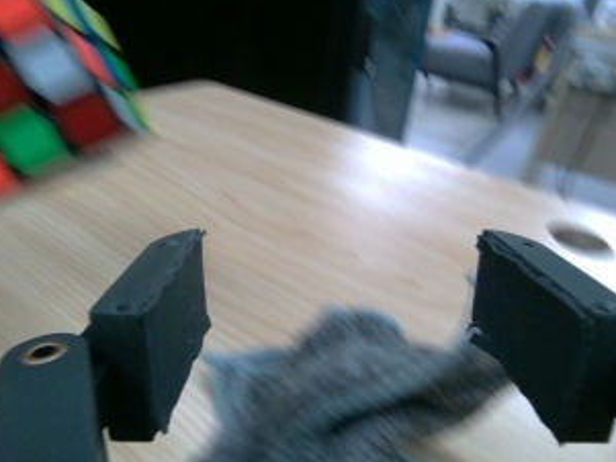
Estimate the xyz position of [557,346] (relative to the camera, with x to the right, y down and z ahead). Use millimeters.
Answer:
(41, 19, 73)

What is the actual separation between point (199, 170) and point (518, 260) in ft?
1.236

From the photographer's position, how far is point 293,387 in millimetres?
202

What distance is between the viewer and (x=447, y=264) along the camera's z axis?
0.335 meters

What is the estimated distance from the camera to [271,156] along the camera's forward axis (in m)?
0.474

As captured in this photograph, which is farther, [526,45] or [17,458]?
[526,45]

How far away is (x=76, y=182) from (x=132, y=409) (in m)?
0.366

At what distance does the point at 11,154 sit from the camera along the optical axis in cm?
13.5

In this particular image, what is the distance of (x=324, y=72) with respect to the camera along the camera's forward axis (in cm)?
141.3

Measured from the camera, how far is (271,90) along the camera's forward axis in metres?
1.496

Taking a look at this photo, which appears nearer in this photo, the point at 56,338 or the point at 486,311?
the point at 56,338

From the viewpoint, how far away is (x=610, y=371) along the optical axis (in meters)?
0.068

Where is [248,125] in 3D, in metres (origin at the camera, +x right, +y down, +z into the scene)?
(-0.073, -0.130, 0.549)

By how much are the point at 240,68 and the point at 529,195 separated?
1233mm

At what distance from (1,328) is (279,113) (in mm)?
441

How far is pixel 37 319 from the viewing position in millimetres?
245

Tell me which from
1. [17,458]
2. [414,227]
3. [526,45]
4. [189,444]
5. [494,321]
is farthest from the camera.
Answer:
[526,45]

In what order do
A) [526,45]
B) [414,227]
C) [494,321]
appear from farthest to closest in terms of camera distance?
[526,45]
[414,227]
[494,321]

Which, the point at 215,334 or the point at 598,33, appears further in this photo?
the point at 598,33

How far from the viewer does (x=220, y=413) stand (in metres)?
0.206

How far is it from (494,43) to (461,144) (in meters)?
0.892

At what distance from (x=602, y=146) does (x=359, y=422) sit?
150.9cm

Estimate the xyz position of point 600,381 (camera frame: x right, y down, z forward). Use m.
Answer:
(0.045, 0.023, 0.068)
